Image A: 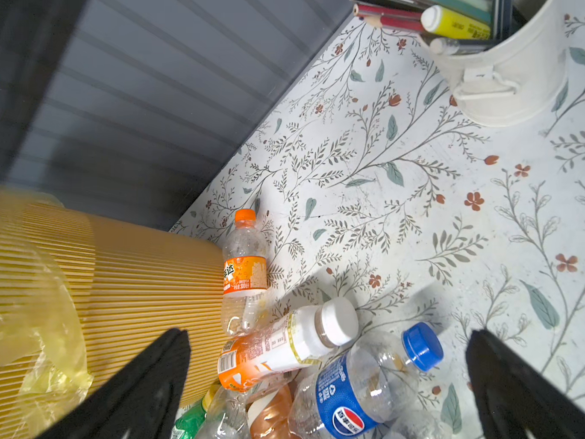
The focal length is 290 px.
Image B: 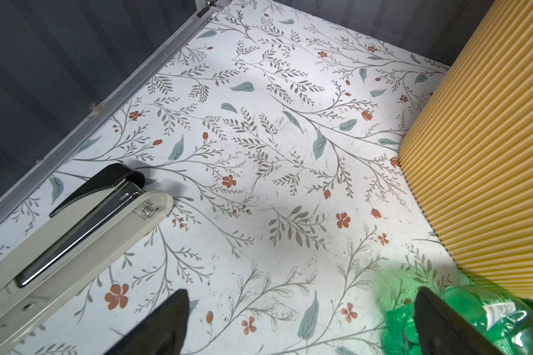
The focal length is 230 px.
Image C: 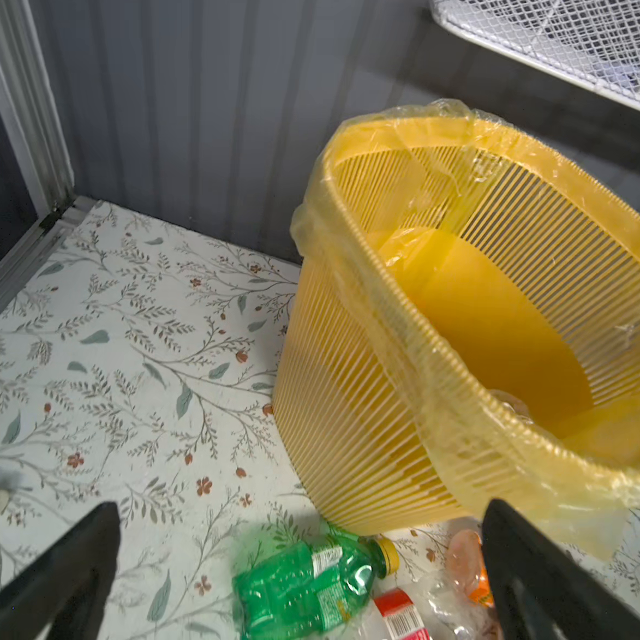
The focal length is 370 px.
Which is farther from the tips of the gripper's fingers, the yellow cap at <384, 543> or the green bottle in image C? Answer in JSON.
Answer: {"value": "yellow cap"}
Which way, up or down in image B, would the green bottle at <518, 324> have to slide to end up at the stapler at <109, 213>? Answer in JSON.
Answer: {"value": "up"}
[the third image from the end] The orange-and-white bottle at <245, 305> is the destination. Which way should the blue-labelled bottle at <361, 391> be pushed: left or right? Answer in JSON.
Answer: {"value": "left"}
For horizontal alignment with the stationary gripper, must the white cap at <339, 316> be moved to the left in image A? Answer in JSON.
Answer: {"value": true}
